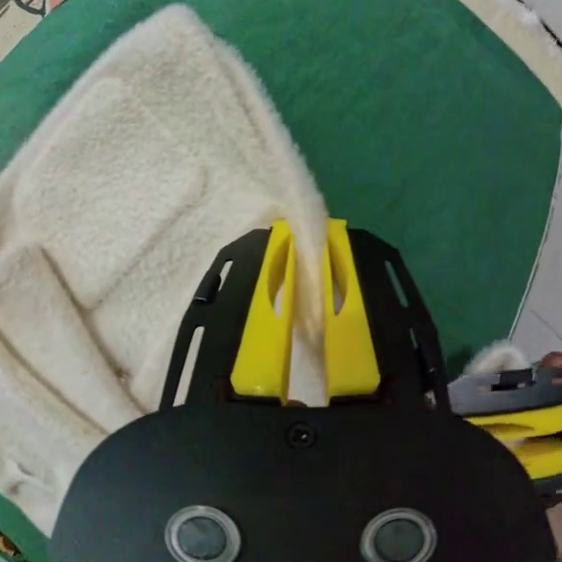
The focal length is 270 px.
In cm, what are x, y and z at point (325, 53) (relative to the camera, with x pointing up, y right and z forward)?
(19.2, 3.5, 17.7)

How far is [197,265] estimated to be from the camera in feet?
0.615

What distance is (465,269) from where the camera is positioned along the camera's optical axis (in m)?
0.203

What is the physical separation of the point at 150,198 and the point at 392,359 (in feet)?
0.583

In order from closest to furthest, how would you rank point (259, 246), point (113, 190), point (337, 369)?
point (337, 369), point (259, 246), point (113, 190)

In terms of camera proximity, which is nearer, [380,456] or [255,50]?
[380,456]

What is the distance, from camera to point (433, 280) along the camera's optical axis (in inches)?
7.94

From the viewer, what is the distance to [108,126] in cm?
16.4

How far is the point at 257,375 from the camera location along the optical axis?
7.2 centimetres

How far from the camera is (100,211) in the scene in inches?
6.71

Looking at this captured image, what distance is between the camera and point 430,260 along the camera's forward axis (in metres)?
0.199

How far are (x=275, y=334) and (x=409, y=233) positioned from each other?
16.1 cm

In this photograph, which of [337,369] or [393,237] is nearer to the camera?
[337,369]

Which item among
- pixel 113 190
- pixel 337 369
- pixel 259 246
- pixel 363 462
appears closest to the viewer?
pixel 363 462

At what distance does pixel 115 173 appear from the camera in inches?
6.64

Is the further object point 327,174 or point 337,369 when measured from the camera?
point 327,174

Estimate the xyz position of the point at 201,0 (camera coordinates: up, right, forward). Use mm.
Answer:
(253, -86, 161)

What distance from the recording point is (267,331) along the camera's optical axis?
0.081 meters

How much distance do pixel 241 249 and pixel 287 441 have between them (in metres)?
0.072

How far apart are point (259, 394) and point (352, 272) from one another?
0.051 metres

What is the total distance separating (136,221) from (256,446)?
0.168 m

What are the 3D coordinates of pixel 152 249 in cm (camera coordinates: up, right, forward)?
(1.9, -8.9, 17.9)

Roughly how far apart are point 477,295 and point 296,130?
0.692 ft
